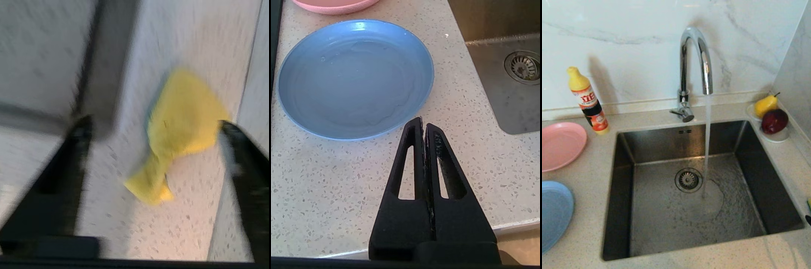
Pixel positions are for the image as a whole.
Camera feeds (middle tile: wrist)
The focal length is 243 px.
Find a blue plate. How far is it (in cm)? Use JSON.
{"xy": [354, 78], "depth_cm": 36.0}
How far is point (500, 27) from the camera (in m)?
0.671
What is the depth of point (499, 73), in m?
0.640
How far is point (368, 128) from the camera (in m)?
0.309
